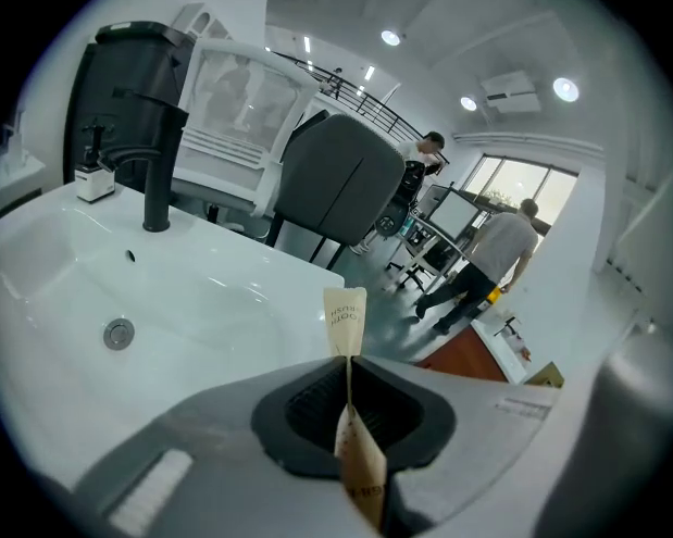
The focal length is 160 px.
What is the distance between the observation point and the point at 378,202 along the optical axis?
572 mm

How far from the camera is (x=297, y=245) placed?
1322mm

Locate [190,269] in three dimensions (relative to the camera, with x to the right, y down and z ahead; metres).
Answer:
(-0.192, -0.001, 0.176)

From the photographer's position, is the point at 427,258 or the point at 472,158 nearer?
the point at 427,258

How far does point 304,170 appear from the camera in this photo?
474 millimetres

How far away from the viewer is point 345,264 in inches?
60.43

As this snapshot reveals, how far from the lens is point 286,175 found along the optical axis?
50.1 cm

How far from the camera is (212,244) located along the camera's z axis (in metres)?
0.226

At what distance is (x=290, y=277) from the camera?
264mm

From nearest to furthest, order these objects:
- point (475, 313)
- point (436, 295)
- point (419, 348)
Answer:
point (419, 348) < point (436, 295) < point (475, 313)

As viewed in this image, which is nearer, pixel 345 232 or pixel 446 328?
pixel 345 232

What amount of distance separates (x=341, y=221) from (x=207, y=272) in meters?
0.510

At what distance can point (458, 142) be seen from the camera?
4020mm

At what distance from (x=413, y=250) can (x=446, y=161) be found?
529.0 cm

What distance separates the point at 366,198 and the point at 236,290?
1.694 feet

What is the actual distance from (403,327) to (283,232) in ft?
4.279

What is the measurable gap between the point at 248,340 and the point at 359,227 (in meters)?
0.574

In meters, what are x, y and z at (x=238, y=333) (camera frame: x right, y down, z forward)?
(-0.112, 0.073, 0.165)

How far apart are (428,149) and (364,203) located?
4.922 feet

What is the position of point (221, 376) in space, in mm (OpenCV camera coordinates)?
(-117, 108, 128)

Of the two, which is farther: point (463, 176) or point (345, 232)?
point (463, 176)

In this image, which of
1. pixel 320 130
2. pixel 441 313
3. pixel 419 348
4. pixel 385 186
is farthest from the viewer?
pixel 441 313

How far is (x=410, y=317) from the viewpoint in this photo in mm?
1425
